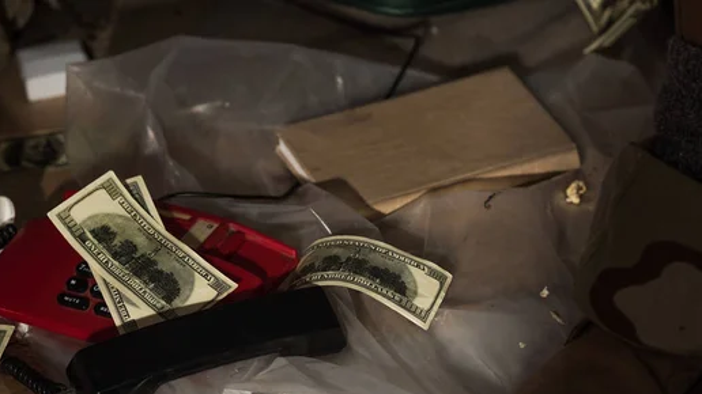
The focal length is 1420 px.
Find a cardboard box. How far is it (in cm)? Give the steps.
Location: (430, 144)
Edges: (283, 160), (561, 128)
Size in the image = sqrt((561 - 283)**2 + (160 - 128)**2) = 280 px
Physical size ~ 26.7 cm
Distance from the camera = focal length * physical size / size in the image = 1420 * 26.7 / 280 = 135.4 cm
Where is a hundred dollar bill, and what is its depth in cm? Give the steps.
Location: (136, 250)
Edges: (67, 200), (211, 303)
Size in the image = sqrt((211 - 67)**2 + (303 - 200)**2) = 177 px
Physical size ~ 15.0 cm
Distance from the camera = focal length * physical size / size in the image = 1420 * 15.0 / 177 = 120.3 cm
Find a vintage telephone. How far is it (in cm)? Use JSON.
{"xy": [159, 347], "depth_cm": 111.6}
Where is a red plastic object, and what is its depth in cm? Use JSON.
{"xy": [57, 262], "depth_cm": 120.2}
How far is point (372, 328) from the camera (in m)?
1.195
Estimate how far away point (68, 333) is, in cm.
117.0
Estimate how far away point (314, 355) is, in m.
1.160
